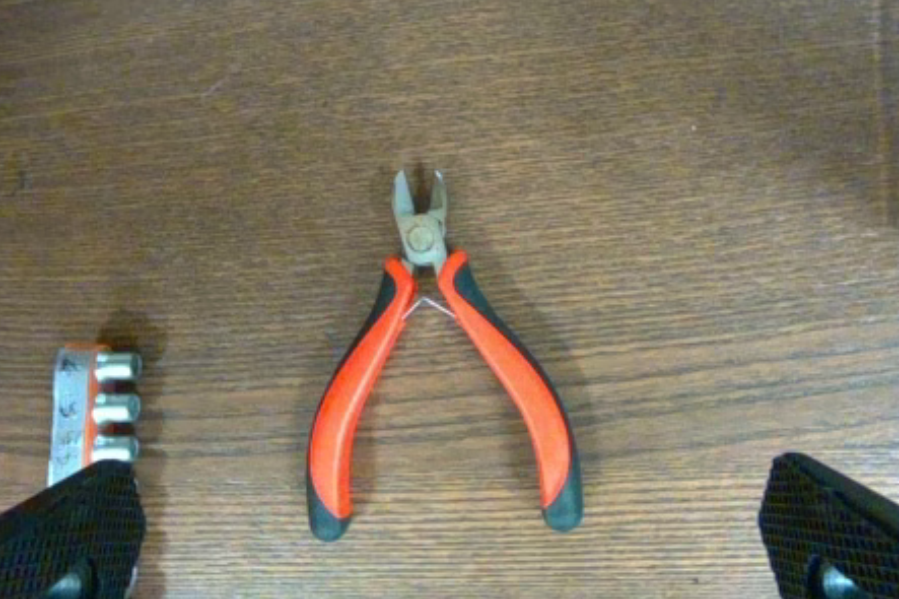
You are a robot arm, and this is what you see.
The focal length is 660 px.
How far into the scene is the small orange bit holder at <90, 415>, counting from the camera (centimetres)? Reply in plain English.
About 19.4 cm from the camera.

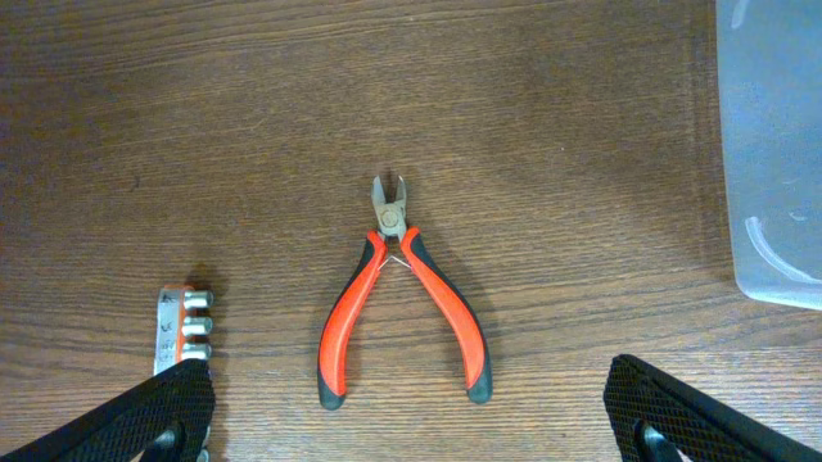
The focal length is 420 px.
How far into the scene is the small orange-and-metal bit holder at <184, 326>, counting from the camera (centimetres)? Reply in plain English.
About 19.5 cm from the camera.

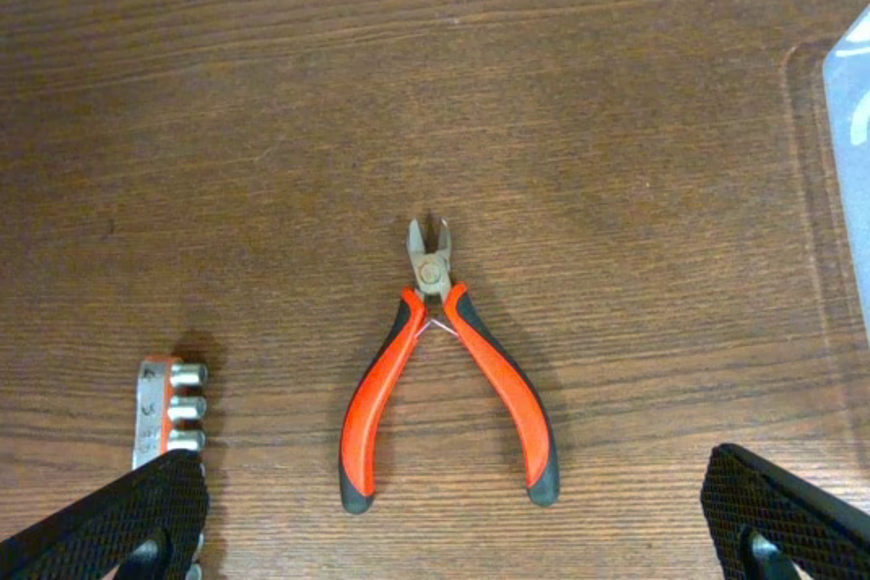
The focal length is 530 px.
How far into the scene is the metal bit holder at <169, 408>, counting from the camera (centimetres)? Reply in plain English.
About 19.6 cm from the camera.

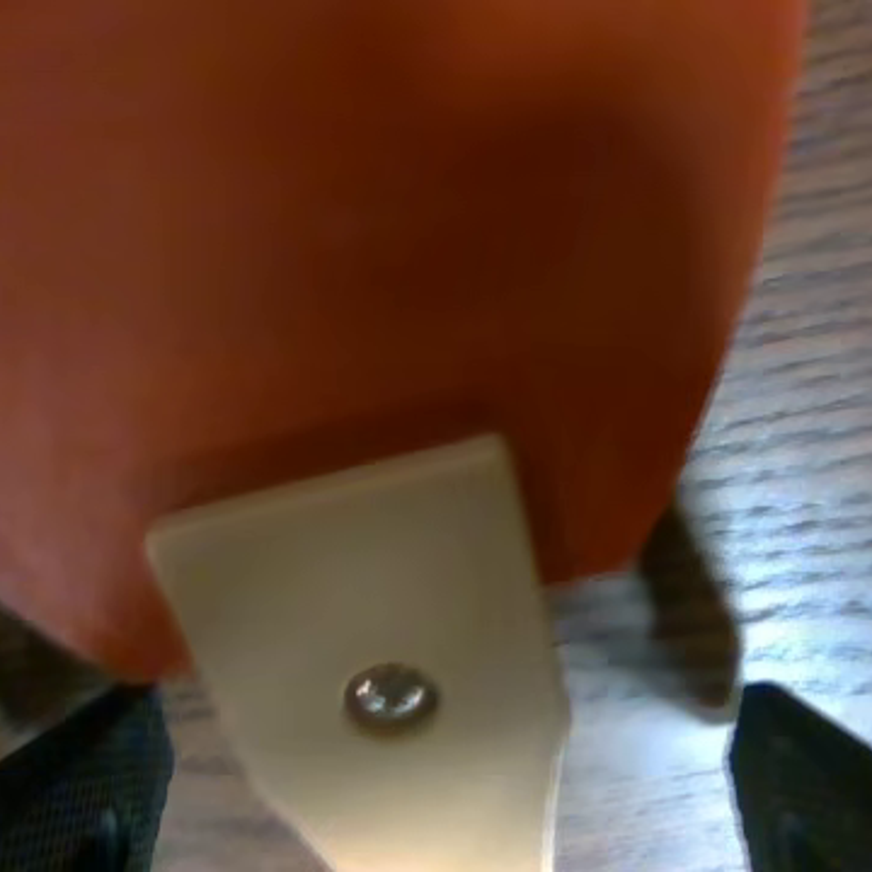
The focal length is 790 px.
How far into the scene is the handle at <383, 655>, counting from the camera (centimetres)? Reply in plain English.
About 7.2 cm from the camera.

